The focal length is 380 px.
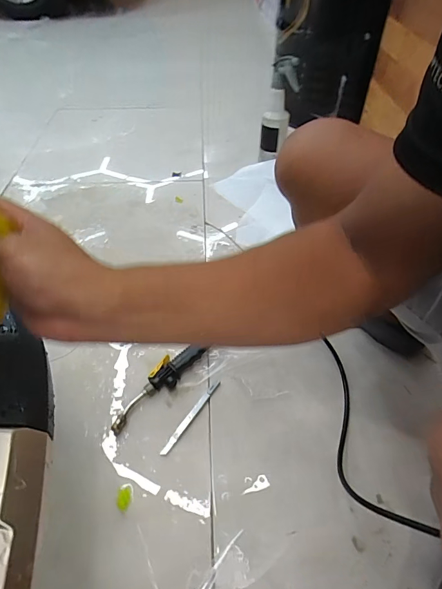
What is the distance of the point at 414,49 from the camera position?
862 millimetres

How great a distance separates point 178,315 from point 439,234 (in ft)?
0.752

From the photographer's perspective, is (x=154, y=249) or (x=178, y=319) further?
(x=154, y=249)

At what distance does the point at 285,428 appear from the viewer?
24.98 inches

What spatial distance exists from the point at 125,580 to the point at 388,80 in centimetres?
115.8

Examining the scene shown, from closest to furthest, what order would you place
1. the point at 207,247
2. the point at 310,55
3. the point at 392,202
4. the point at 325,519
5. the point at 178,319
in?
1. the point at 178,319
2. the point at 392,202
3. the point at 325,519
4. the point at 207,247
5. the point at 310,55

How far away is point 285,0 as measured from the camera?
1060 mm

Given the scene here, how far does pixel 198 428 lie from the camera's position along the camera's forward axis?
0.631m

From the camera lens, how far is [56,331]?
0.885 feet

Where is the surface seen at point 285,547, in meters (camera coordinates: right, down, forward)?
(0.086, 0.341, 0.513)

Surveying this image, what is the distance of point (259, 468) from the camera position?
0.596 metres

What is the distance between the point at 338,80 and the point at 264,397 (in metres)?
1.042

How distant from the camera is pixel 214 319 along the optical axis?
0.289 meters

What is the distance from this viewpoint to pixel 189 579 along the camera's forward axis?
1.599 ft

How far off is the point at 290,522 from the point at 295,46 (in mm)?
1231

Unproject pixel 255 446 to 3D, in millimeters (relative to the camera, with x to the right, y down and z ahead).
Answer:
(56, 247, 617)

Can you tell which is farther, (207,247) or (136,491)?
(207,247)

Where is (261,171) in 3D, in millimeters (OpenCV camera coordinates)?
(113, -347, 1071)

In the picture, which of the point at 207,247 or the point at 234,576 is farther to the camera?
the point at 207,247

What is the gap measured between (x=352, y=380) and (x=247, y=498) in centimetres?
27.8

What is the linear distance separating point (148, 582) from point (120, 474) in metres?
0.147

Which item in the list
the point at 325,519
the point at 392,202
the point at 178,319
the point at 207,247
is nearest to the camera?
the point at 178,319

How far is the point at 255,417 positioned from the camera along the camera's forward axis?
64.4 centimetres
